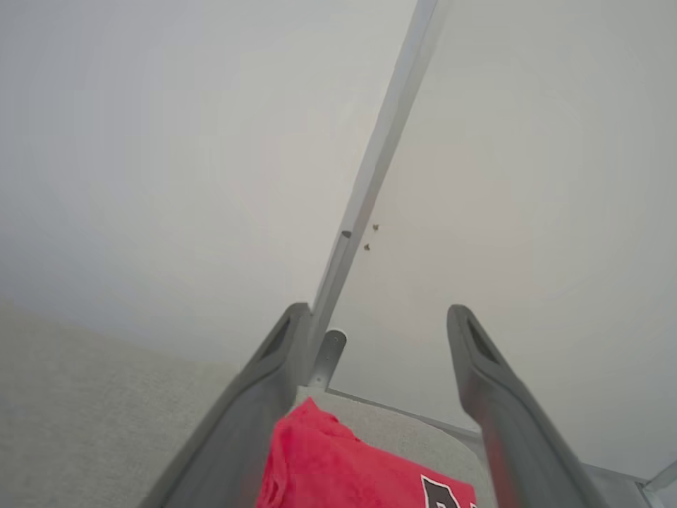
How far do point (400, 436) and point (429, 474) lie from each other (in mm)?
58

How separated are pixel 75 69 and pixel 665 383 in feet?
3.654

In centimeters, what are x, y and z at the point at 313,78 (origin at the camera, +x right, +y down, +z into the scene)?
(-2.8, -20.4, 40.8)

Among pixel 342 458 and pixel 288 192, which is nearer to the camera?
pixel 342 458

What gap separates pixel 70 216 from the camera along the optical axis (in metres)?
0.523

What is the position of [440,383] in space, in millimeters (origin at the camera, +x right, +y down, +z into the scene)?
(213, 272, 707)

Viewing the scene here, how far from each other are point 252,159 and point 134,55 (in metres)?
0.168

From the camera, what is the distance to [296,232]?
49.8cm

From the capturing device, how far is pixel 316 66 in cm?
40.3

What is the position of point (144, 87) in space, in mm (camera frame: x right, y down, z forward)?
(-226, -195, 423)

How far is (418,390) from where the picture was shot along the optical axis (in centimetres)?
72.1

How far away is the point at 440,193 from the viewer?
0.509m

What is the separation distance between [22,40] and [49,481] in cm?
46.1

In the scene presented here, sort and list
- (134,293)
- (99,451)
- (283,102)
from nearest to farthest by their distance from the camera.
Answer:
(99,451), (283,102), (134,293)

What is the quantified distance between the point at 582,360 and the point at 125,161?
2.744 ft

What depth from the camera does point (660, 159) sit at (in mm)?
455

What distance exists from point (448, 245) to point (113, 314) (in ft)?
1.831

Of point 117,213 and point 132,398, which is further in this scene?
point 117,213

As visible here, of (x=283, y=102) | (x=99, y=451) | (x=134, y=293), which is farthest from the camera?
(x=134, y=293)

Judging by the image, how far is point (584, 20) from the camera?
399mm

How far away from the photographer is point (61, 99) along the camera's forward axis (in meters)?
0.441

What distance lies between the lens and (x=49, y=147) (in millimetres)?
475

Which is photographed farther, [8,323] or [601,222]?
[601,222]
